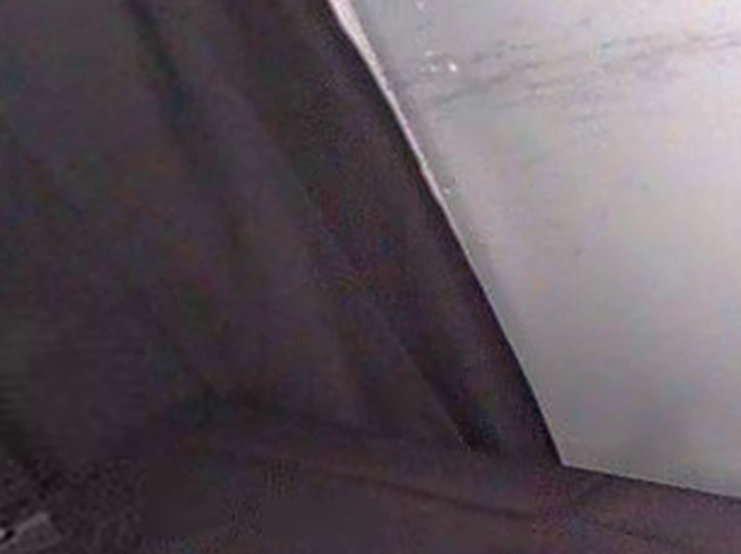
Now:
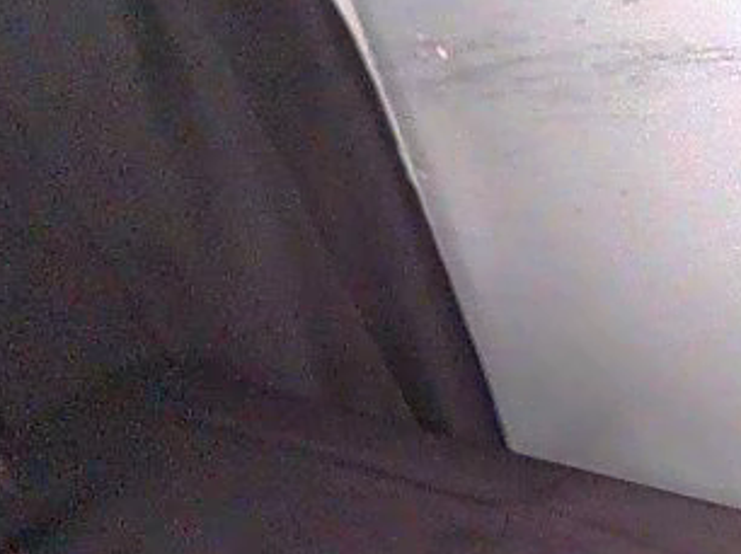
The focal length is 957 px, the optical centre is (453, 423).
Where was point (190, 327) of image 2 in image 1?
[231, 362]
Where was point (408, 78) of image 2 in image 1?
[422, 95]
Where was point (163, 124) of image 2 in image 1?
[187, 166]
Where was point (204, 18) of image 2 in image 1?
[217, 58]
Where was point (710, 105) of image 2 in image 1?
[724, 93]
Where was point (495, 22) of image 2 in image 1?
[501, 32]
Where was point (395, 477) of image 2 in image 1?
[433, 498]
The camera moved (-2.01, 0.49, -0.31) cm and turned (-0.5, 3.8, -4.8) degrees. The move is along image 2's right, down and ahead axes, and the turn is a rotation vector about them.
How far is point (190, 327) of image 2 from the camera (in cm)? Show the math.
In image 1: (231, 362)
Lens distortion: small
Corrected for the turn = (231, 362) rotated by (0.5, -3.8, 4.8) degrees = (169, 331)
Shift in x = 169 - 190 = -21 px
Pixels from centre = 169 - 453 = -284 px
Depth = (focal length * move right - pixels from centre * move ahead) / shift = (957 * (-2.01) - (-284) * (-0.31)) / (-21) = (-1923.57 - 88.04) / (-21) = -2011.61 / (-21) = 95.8 cm
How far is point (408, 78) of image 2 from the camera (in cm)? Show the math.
In image 1: (422, 95)
Lens distortion: small
Corrected for the turn = (422, 95) rotated by (0.5, -3.8, 4.8) degrees = (386, 80)
Shift in x = 386 - 408 = -22 px
Pixels from centre = 386 - 453 = -67 px
Depth = (focal length * move right - pixels from centre * move ahead) / shift = (957 * (-2.01) - (-67) * (-0.31)) / (-22) = (-1923.57 - 20.77) / (-22) = -1944.34 / (-22) = 88.4 cm
